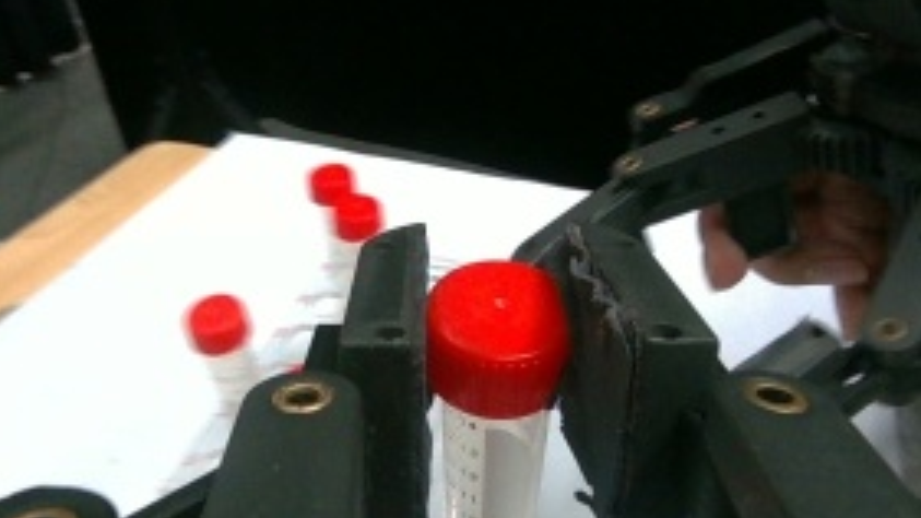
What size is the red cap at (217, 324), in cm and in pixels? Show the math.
Actual span: about 2.0 cm
Edges: (188, 324), (247, 324)
Apparent span = 247 - 188 = 59 px
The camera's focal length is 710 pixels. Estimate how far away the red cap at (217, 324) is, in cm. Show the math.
Depth = focal length * actual span / apparent span = 710 * 2.0 / 59 = 24.1 cm
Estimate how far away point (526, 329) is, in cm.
8.2
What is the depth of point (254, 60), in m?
1.35
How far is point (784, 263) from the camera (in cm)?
21.4
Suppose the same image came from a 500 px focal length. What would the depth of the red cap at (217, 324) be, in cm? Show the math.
Depth = focal length * actual span / apparent span = 500 * 2.0 / 59 = 16.9 cm
